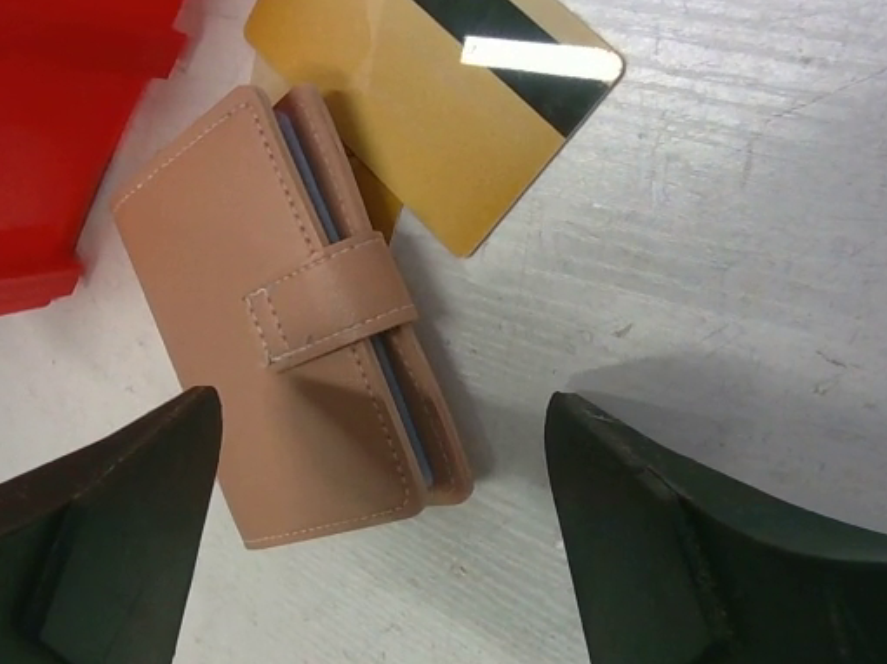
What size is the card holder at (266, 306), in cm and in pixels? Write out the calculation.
Real size: about 10.3 cm
Edge pixels: (205, 114), (368, 523)
Size in the image = sqrt((368 - 205)^2 + (523 - 114)^2) = 440 px
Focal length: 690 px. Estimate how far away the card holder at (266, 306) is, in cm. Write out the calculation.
Distance from the camera = focal length * real size / size in the image = 690 * 10.3 / 440 = 16.2 cm
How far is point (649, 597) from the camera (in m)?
0.092
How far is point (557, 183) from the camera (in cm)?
14.2
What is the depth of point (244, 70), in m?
0.181
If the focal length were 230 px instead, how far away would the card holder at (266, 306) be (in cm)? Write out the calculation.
Distance from the camera = focal length * real size / size in the image = 230 * 10.3 / 440 = 5.4 cm
